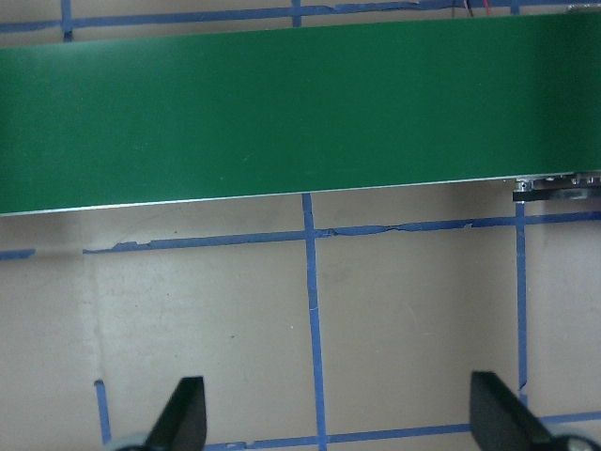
[INFO] fingertip plane to the belt at pixel [282, 113]: 26 centimeters
[INFO] EE vertical move in image to aim at the belt at pixel [282, 113]: Up
[INFO] left/right shift for the belt at pixel [282, 113]: Left 3 centimeters
